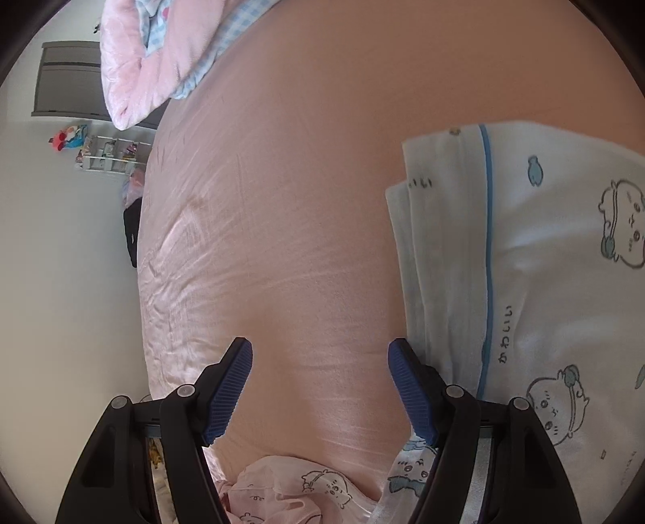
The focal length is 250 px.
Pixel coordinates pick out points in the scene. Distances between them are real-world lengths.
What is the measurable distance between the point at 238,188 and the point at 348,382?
229 mm

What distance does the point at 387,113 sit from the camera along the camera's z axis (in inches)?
5.38

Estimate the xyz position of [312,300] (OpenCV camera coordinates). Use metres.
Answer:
(-0.004, 0.016, 0.179)

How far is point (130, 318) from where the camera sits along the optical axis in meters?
1.423

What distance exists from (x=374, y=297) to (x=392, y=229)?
0.135 feet

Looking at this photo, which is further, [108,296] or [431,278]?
[108,296]

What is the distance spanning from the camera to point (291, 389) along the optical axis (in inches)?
7.59

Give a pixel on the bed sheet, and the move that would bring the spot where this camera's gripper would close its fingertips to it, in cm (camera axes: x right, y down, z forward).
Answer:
(306,226), offset (-0.8, -7.3, 5.4)

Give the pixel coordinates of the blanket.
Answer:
[133,77]

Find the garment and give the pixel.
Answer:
(564, 282)

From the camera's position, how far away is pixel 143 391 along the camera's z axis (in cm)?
131.2

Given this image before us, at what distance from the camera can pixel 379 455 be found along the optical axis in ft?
0.434

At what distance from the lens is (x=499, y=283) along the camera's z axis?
3.70 inches

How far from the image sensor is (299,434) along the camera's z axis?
0.185 meters

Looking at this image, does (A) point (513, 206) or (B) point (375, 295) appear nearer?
(A) point (513, 206)

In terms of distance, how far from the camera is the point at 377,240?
14.3cm

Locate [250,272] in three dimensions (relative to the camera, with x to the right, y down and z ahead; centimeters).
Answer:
(-6.6, -0.5, 23.7)

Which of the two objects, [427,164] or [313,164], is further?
[313,164]

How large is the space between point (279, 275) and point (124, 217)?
2014 mm

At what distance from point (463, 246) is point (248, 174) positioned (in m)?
0.227
